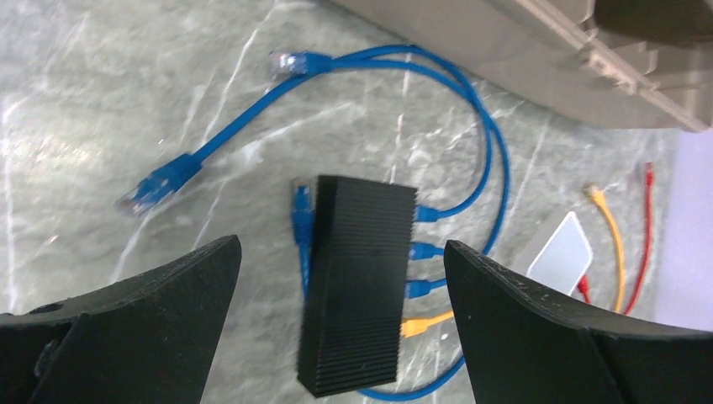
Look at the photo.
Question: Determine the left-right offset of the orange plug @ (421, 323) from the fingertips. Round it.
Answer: Maybe 6 cm right.

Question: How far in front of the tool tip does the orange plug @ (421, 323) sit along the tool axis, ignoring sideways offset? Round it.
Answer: The orange plug @ (421, 323) is 3 cm ahead.

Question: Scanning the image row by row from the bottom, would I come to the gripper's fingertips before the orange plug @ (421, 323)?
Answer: No.

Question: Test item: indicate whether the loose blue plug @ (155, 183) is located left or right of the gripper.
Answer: Left!

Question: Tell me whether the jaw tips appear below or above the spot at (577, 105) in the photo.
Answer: The jaw tips appear below the spot at (577, 105) in the photo.

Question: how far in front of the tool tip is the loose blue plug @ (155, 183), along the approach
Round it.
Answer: 5 cm.

